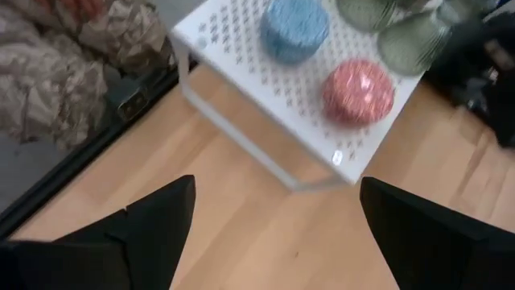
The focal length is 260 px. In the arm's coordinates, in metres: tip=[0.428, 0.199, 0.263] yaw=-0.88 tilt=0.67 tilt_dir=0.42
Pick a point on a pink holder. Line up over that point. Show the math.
Pink holder: at (358, 90)
Where the gripper would land: (223, 210)
Gap right in the image: about 0.097 m
Gap up in the image: about 0.096 m
Image right, in the arm's axes = (cos(yaw), sin(yaw)) = (cos(-0.88), sin(-0.88)) = (0.637, -0.771)
Image up, in the arm's axes = (-sin(yaw), cos(yaw)) = (0.771, 0.637)
Move = gap right * image right + gap up * image up = 0.097 * (0.637, -0.771) + 0.096 * (0.771, 0.637) = (0.136, -0.014) m
Target = tip + move = (0.428, 0.199) + (0.136, -0.014) = (0.564, 0.185) m
Distance to move = sqrt(0.136^2 + (-0.014)^2) = 0.137 m
Lined up to begin with (within 0.02 m)? 0.137 >= 0.02, so no
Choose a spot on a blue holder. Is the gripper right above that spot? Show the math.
Blue holder: at (295, 28)
Where the gripper would land: (223, 210)
Gap right in the image: about 0.039 m
Gap up in the image: about 0.147 m
Image right, in the arm's axes = (cos(yaw), sin(yaw)) = (cos(-0.88), sin(-0.88)) = (0.637, -0.771)
Image up, in the arm's axes = (-sin(yaw), cos(yaw)) = (0.771, 0.637)
Move = gap right * image right + gap up * image up = 0.039 * (0.637, -0.771) + 0.147 * (0.771, 0.637) = (0.138, 0.064) m
Target = tip + move = (0.428, 0.199) + (0.138, 0.064) = (0.566, 0.263) m
Distance to move = sqrt(0.138^2 + 0.064^2) = 0.152 m
Lined up (within 0.02 m)? 0.152 >= 0.02, so no
